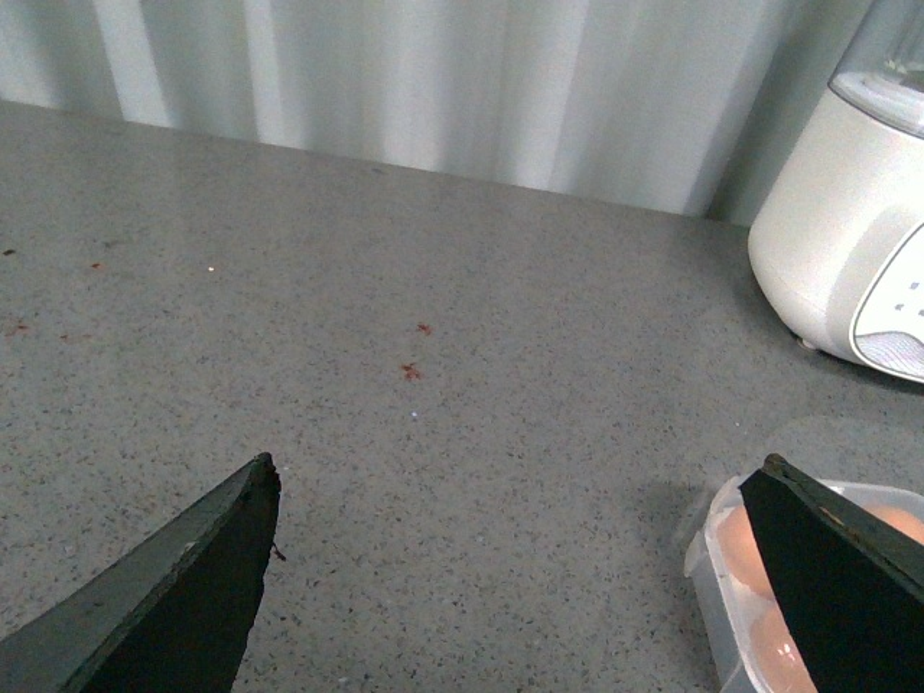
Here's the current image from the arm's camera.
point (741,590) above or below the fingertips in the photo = below
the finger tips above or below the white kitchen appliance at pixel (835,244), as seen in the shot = below
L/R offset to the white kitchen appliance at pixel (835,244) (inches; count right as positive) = 10
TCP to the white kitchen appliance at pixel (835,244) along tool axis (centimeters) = 31
